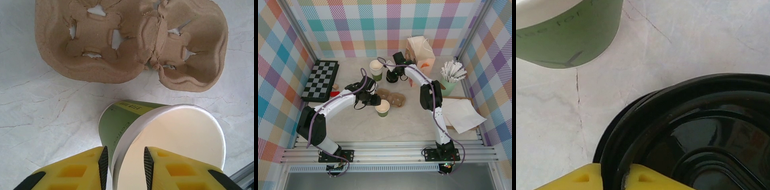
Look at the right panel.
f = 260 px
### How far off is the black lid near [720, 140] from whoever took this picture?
0.118 m

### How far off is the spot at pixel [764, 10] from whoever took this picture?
0.165 m

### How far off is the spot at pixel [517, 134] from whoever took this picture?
0.151 m

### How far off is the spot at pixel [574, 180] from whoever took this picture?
0.077 m

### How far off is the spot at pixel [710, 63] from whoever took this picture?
0.160 m

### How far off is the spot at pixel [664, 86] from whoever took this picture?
0.158 m

